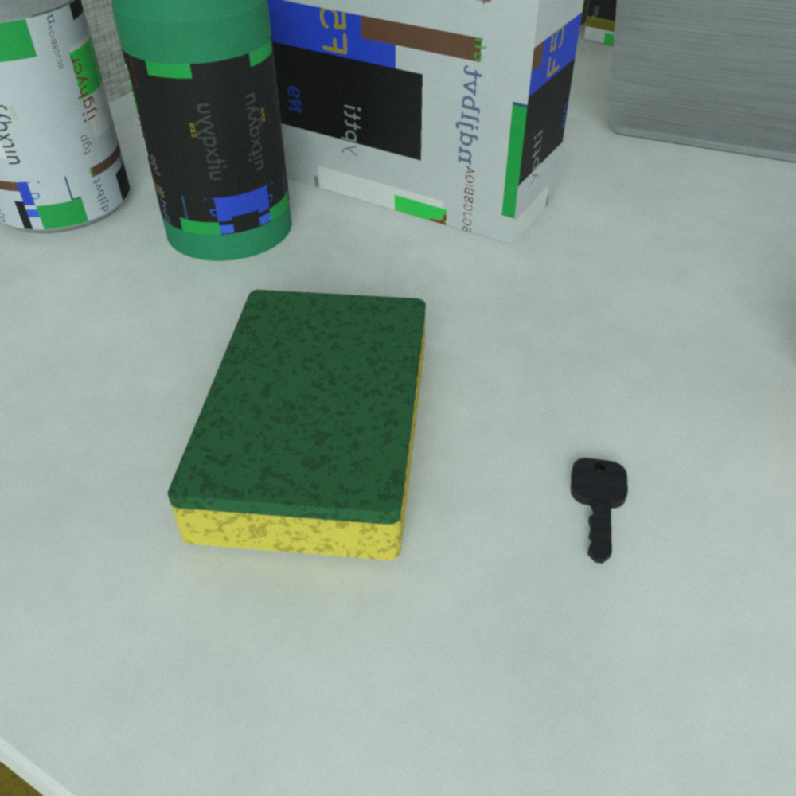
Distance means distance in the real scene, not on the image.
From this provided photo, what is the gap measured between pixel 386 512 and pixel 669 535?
0.329 ft

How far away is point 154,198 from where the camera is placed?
1.424 feet

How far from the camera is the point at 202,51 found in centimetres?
31.9

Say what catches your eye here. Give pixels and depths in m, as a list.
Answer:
- sponge (307, 428): 0.264 m

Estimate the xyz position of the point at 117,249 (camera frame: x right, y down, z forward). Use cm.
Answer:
(-14.4, -7.6, 39.5)

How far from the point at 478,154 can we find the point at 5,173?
0.765ft

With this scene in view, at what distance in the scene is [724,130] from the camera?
458 millimetres

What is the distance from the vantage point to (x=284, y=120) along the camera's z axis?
0.43 meters

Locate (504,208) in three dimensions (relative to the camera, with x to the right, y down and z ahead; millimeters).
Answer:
(53, -95, 385)

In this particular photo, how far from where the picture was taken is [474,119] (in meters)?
0.36

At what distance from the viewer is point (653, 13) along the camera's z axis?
390 millimetres

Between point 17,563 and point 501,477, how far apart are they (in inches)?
6.62

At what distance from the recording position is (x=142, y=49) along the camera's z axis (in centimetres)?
32.2

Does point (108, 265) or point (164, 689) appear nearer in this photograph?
point (164, 689)

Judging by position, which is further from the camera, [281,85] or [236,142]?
[281,85]

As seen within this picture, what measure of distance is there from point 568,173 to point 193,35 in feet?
0.76

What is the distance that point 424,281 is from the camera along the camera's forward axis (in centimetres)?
37.4
